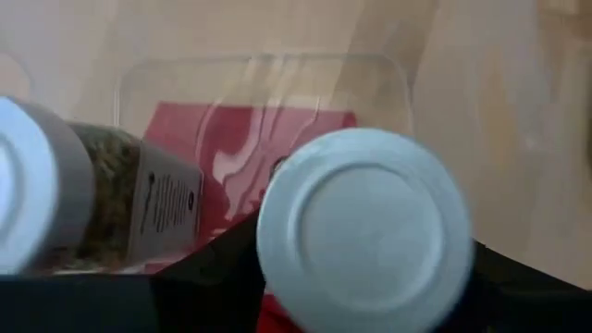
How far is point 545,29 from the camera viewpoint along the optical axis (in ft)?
0.657

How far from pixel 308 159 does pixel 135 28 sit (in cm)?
17.4

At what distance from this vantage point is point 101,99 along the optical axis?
0.170 metres

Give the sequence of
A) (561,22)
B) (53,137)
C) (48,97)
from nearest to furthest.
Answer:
(53,137), (48,97), (561,22)

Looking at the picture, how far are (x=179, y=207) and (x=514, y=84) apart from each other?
0.214 metres

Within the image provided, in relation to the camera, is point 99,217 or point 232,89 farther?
point 232,89

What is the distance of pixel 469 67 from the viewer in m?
0.192

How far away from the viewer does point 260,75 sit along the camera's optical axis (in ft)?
0.588

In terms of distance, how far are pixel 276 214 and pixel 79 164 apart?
0.136 feet

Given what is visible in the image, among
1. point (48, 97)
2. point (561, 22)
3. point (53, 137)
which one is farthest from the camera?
point (561, 22)

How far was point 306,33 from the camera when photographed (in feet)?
0.608

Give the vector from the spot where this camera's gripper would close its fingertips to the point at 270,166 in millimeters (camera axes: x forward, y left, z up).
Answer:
(62, 26, 21)

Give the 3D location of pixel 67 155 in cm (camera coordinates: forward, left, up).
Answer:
(5.9, 4.6, 0.3)

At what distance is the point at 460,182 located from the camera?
0.181m

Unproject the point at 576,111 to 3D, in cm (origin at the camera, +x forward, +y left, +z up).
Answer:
(19.3, -18.1, 3.8)

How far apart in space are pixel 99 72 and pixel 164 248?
125 millimetres

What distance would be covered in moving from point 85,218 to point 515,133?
224 mm

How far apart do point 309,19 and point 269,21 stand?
0.025 metres

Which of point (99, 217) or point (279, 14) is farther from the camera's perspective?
point (279, 14)

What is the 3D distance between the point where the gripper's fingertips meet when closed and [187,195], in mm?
66

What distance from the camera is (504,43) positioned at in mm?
196

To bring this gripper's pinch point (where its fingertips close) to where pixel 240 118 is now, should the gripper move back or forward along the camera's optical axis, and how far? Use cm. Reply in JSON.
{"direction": "forward", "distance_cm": 6.5}

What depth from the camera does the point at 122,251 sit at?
0.260 feet

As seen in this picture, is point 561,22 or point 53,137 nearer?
point 53,137

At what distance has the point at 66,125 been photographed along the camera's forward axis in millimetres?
65

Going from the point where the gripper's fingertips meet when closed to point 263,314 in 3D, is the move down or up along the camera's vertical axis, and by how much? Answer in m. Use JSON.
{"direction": "down", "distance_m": 0.049}

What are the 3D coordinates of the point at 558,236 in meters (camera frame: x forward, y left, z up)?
(0.181, -0.159, -0.041)
